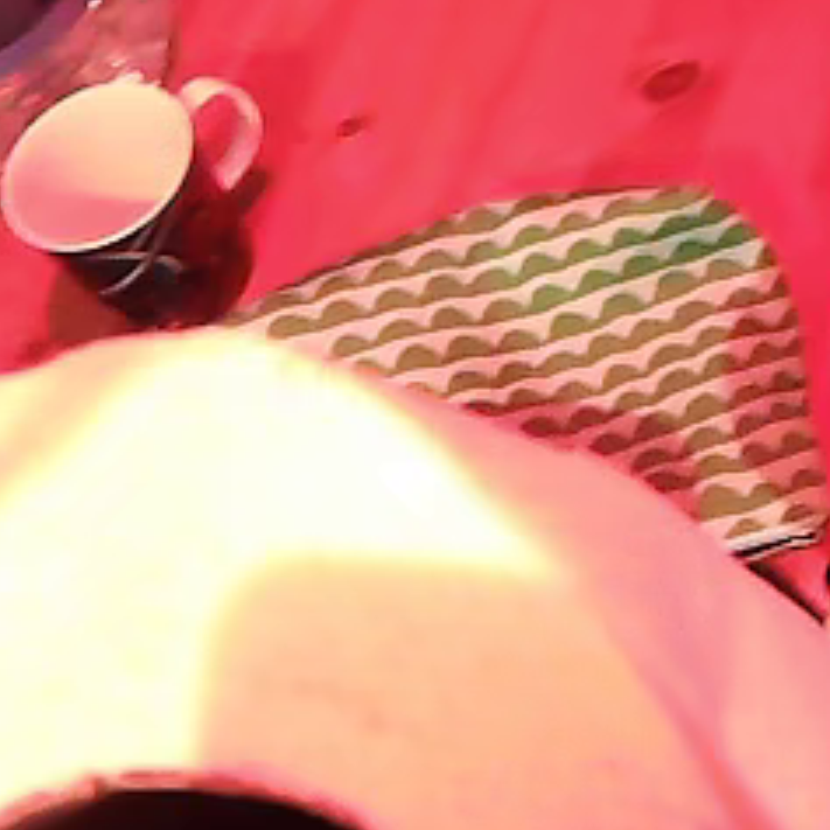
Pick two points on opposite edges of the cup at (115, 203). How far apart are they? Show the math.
Real size ≈ 9.4 cm
Edge pixels: (1, 203), (236, 203)
Size in the image = 236 - 1 = 235 px
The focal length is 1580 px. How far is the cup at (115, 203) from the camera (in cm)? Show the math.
Depth = focal length * real size / size in the image = 1580 * 9.4 / 235 = 63.2 cm
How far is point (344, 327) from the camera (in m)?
0.609
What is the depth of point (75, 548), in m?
0.109
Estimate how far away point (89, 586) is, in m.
0.108
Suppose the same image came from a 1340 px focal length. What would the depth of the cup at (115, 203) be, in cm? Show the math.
Depth = focal length * real size / size in the image = 1340 * 9.4 / 235 = 53.6 cm
